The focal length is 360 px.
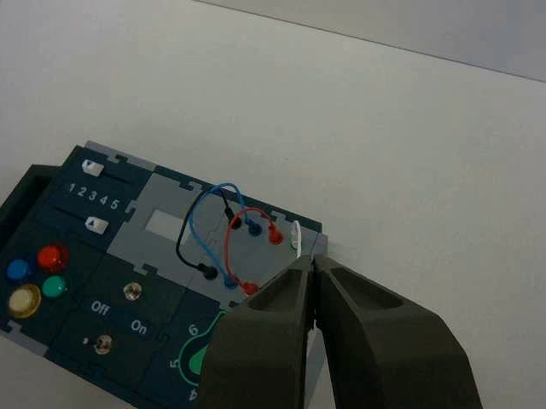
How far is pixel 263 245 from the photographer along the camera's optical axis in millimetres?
366

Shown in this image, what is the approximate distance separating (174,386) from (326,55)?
48.1cm

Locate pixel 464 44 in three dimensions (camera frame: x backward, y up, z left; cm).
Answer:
(-48.0, 22.1, -26.4)

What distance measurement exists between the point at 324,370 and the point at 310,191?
216mm

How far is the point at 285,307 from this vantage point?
0.091 m

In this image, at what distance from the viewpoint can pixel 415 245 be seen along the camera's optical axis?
42.5cm

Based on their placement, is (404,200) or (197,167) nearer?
(404,200)

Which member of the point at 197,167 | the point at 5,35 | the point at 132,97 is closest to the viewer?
the point at 197,167

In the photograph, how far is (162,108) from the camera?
55.7cm

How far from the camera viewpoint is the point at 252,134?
0.519m

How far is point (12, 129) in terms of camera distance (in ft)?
1.905

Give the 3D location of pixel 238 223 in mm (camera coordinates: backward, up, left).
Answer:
(-375, -20, 34)

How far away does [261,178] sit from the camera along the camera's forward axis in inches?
19.32

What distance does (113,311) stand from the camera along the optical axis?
361 millimetres

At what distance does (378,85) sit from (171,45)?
1.124ft

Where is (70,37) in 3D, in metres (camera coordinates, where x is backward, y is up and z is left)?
(-0.645, 0.292, 0.350)

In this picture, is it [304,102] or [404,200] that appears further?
[304,102]

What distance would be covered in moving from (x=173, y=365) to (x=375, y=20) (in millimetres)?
511

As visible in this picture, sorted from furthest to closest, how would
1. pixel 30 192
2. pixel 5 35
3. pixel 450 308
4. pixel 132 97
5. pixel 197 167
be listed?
pixel 5 35 > pixel 132 97 > pixel 197 167 > pixel 30 192 > pixel 450 308

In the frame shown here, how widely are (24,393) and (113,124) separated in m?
0.363

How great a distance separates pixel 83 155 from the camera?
437mm

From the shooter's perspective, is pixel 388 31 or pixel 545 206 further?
pixel 388 31

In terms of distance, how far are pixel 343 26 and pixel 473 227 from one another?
1.161 feet
